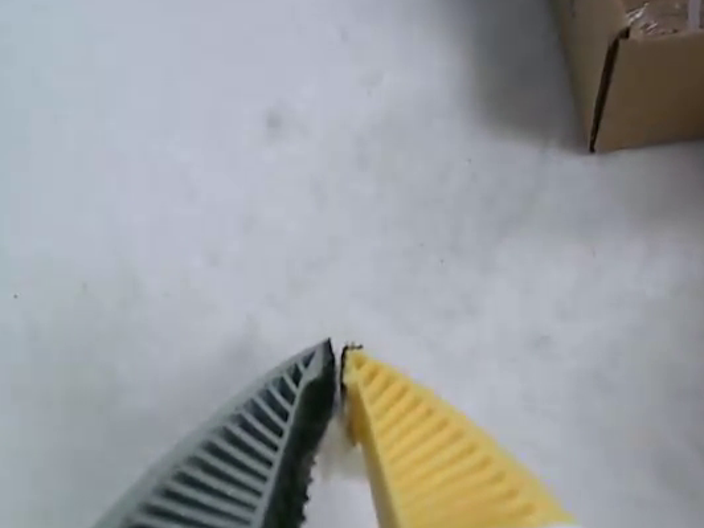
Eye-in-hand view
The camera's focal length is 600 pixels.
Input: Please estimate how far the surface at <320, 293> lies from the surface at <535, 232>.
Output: 6.8 centimetres
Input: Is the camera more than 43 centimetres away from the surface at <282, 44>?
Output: nope
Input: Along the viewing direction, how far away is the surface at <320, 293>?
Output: 18.7 centimetres
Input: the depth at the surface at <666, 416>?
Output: 15.0 centimetres
